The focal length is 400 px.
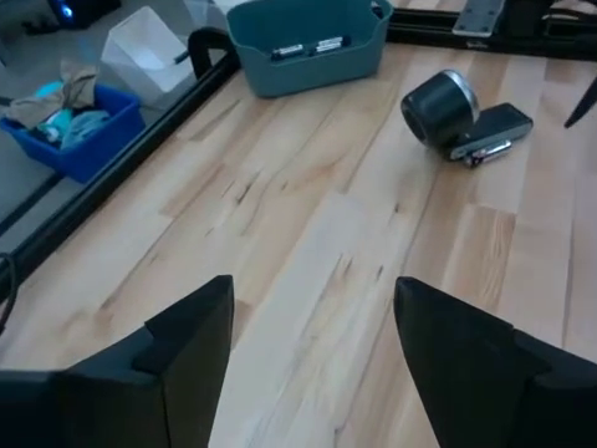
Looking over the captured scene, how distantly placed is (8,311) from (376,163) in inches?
15.00

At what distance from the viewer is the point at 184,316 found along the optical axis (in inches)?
3.11

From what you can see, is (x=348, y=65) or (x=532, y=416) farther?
(x=348, y=65)

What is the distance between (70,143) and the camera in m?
1.80

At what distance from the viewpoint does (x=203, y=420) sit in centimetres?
7.9

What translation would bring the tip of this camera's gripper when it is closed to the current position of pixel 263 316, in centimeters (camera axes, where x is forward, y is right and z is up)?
(22.3, -3.5, -5.7)

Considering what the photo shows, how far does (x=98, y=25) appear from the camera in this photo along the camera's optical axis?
3011mm

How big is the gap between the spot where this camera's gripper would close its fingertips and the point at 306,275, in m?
0.25

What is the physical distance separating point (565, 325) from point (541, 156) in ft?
0.64

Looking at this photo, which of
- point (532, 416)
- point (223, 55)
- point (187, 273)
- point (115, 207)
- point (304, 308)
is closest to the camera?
point (532, 416)

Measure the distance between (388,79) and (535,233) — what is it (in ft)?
0.96

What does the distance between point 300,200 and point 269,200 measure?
0.107 feet

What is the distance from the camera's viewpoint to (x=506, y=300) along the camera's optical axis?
323 millimetres

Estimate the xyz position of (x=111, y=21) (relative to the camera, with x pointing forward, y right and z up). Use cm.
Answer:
(299.6, -143.1, 154.2)

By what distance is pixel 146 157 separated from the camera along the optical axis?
48.8 centimetres

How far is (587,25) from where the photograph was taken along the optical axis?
0.55 metres

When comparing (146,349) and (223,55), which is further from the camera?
(223,55)

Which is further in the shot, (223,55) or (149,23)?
(149,23)

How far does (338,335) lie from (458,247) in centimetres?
13.6

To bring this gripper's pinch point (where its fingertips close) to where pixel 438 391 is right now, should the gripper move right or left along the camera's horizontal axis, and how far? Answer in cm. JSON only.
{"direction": "right", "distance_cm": 2.4}

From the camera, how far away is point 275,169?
452mm

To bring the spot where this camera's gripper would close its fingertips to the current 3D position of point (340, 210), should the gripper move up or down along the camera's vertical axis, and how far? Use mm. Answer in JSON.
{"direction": "up", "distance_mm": 33}

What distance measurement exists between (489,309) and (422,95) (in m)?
0.20

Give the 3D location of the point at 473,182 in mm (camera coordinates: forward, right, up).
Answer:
(411, 174, 42)

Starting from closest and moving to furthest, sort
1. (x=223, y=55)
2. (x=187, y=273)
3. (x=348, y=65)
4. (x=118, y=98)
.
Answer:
1. (x=187, y=273)
2. (x=348, y=65)
3. (x=223, y=55)
4. (x=118, y=98)

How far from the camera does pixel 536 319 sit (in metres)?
0.31

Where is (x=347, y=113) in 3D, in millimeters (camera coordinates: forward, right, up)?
(509, 60, 138)
